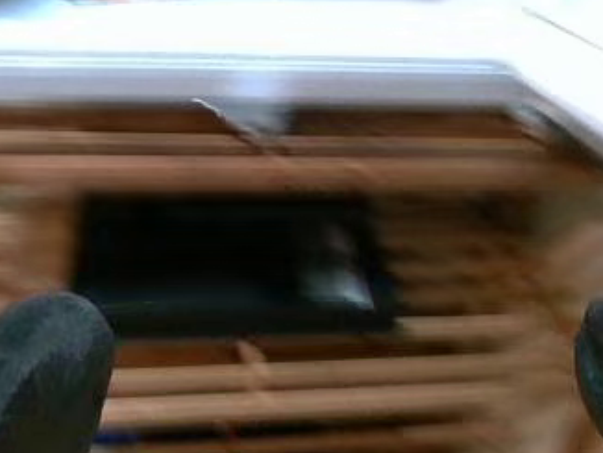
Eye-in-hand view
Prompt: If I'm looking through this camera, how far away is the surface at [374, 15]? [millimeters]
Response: about 528 millimeters

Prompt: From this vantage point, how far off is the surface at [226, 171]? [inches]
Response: about 16.0 inches

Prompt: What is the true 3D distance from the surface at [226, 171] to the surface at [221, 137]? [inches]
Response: about 1.2 inches

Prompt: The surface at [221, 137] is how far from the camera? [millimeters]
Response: about 429 millimeters

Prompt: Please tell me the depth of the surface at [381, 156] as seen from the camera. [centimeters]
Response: about 43.4 centimeters

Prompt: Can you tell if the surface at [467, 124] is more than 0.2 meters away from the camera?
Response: yes

